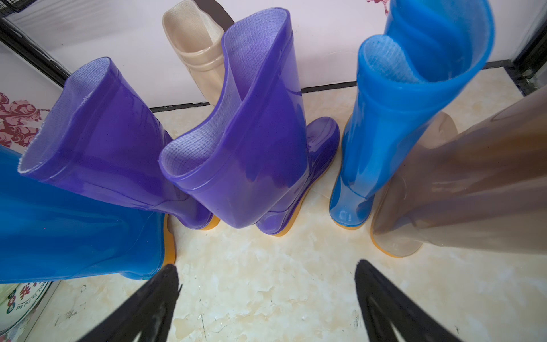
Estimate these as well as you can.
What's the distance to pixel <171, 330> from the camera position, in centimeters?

31.5 cm.

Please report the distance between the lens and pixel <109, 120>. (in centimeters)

20.2 cm.

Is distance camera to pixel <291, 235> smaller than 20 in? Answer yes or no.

Yes.

